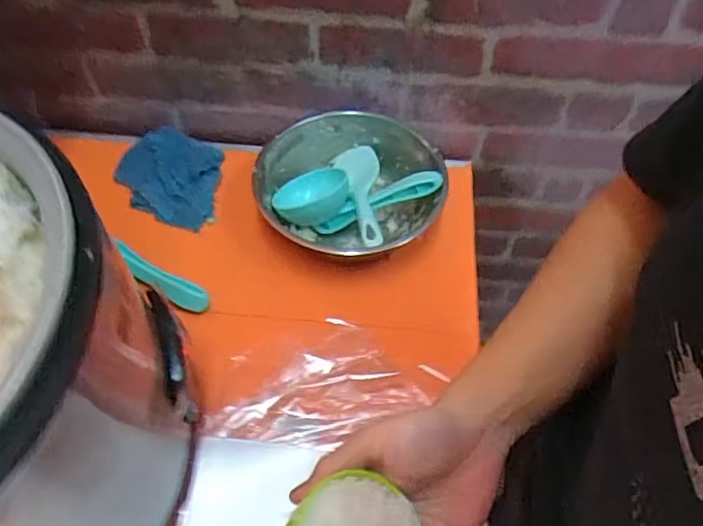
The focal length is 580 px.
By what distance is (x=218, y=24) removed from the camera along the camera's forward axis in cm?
72.0

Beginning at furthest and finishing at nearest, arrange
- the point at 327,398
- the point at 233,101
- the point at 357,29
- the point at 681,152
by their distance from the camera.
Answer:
the point at 233,101 > the point at 357,29 > the point at 327,398 > the point at 681,152

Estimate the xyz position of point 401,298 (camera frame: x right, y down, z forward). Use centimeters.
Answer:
(6.0, 4.4, 70.2)

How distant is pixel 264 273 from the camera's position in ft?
2.35

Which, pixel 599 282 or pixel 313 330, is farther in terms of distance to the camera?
pixel 313 330

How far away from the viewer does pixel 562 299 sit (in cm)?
38.3

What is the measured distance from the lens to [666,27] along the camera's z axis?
0.69 meters

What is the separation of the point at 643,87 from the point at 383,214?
1.236 ft

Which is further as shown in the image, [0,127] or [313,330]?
[313,330]

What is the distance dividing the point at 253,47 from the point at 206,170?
17.1cm

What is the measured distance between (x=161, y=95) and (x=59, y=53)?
0.14 m

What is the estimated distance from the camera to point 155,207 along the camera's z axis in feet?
2.50

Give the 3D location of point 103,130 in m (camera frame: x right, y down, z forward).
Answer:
(-0.372, -0.199, 0.870)

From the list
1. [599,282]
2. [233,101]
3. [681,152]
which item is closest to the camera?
[681,152]

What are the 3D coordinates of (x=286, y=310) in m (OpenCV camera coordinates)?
(-0.078, 0.058, 0.689)

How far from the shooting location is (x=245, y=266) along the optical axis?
28.28 inches

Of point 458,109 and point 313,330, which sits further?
point 458,109

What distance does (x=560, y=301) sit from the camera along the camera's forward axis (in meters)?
0.38

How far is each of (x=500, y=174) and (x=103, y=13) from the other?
0.58 meters

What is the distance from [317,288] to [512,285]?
51.8 cm

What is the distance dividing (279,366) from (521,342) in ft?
1.09

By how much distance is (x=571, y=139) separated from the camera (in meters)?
0.83

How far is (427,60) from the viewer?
29.07 inches
